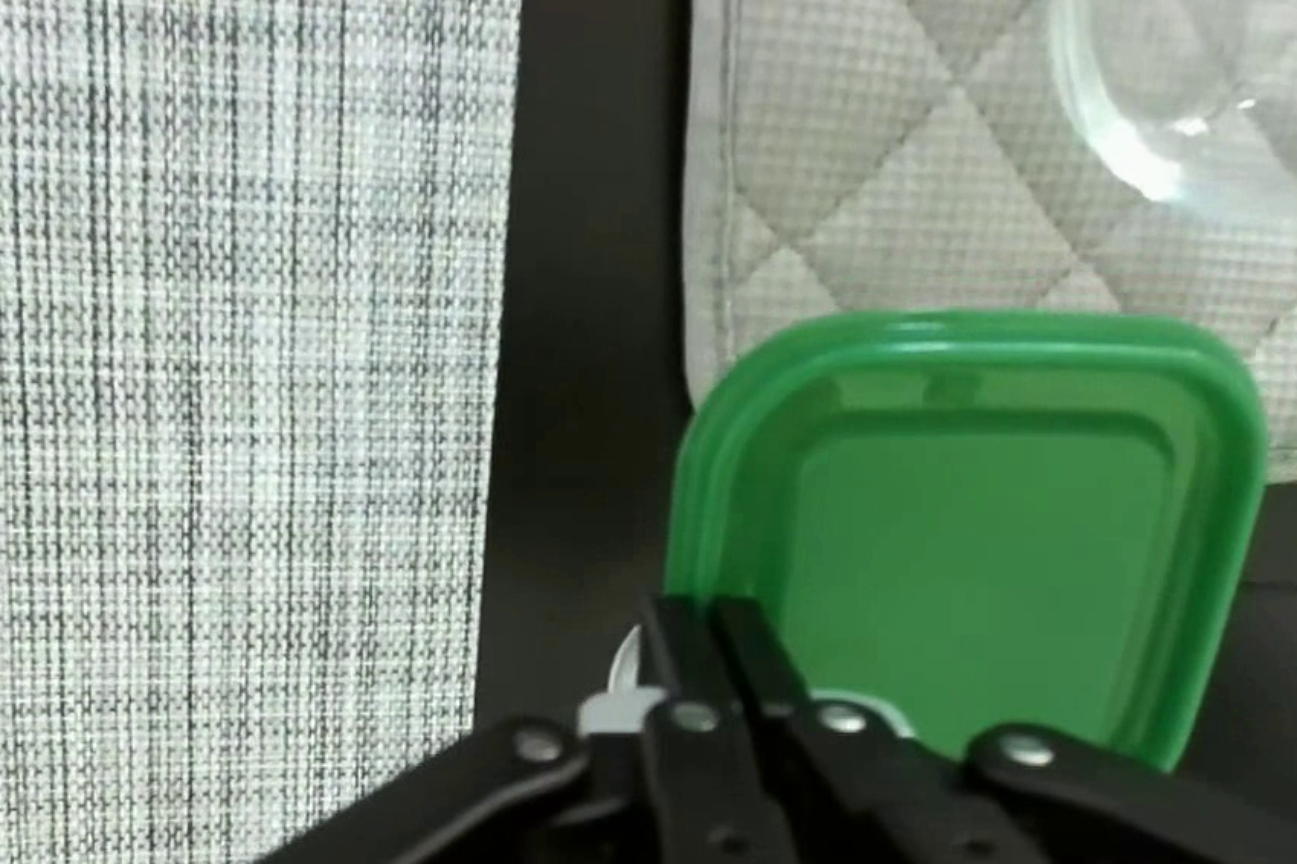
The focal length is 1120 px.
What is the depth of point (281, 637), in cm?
25.4
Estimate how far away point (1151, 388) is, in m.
0.153
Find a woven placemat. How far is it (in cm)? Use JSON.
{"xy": [150, 426], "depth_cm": 23.8}
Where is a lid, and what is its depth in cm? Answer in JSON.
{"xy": [977, 556], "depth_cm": 16.2}
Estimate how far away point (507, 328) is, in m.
0.248
